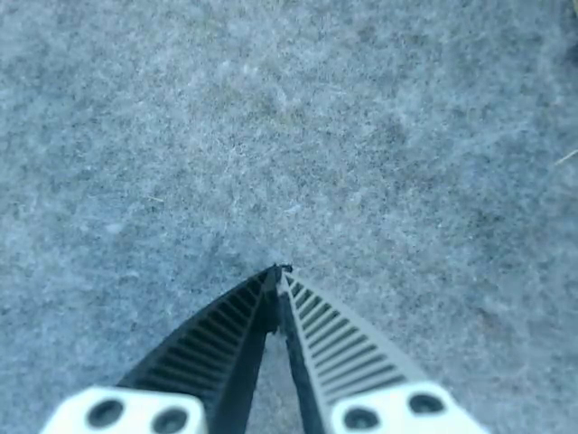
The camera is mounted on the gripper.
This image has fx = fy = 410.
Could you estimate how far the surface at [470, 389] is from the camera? 12.6 cm.
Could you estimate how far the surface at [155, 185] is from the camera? 14.3 cm.
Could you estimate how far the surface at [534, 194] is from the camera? 13.0 cm.
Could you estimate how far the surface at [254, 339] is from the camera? 10.7 cm.
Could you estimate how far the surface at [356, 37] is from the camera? 14.1 cm.
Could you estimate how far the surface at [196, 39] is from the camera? 14.7 cm.
